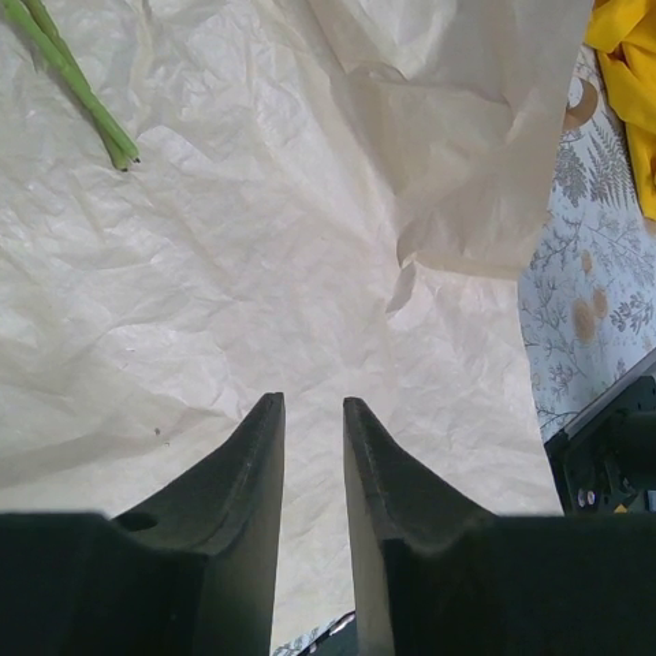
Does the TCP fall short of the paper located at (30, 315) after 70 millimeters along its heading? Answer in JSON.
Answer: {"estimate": false}
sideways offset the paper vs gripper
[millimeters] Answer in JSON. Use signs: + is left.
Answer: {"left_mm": 98}
